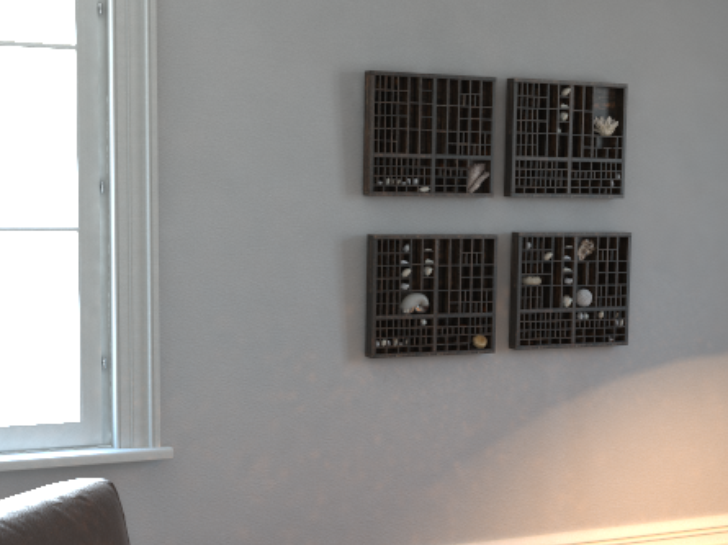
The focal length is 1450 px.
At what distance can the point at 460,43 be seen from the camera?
502cm

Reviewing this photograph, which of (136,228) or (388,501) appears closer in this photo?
(136,228)

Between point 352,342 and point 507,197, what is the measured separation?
2.53ft

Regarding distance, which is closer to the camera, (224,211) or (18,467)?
(18,467)

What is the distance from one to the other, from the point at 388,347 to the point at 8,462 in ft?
4.22

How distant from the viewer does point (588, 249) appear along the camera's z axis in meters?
5.16

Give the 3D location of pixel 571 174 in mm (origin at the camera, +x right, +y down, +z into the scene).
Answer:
(745, -352, 5162)

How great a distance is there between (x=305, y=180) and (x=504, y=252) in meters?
0.78

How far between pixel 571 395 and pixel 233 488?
130 centimetres

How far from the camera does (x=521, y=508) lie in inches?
203

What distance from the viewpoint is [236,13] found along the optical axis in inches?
186

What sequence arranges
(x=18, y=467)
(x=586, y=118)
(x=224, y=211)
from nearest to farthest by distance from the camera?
(x=18, y=467) → (x=224, y=211) → (x=586, y=118)

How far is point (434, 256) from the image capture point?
4.93 m

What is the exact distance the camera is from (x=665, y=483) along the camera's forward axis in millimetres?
5398

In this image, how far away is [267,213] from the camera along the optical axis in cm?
477

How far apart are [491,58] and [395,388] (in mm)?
1200

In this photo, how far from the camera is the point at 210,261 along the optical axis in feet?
15.4

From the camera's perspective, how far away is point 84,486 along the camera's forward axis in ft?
12.6

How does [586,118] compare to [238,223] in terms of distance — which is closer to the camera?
[238,223]

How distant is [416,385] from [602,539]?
954 millimetres

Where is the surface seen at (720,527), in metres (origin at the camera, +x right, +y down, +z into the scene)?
(1.37, 0.98, 5.48)

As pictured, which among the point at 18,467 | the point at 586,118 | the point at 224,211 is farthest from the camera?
the point at 586,118

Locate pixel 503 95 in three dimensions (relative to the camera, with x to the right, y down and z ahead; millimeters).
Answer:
(490, -621, 5087)
